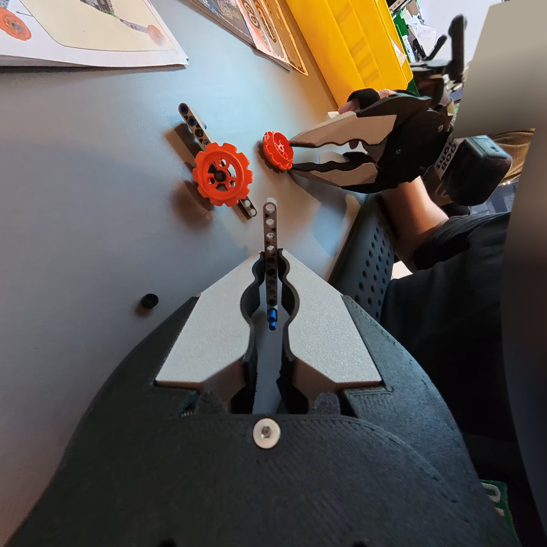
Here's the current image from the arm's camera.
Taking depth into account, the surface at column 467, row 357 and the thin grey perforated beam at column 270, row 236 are 21.7 centimeters apart.
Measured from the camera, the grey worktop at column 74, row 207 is 11.0 centimeters away.
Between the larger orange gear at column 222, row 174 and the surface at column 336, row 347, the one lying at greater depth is the larger orange gear at column 222, row 174.
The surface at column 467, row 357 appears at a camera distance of 20.9 centimeters.
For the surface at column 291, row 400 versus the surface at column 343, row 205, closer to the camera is the surface at column 291, row 400.
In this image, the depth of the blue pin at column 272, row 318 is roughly 15.1 centimeters.
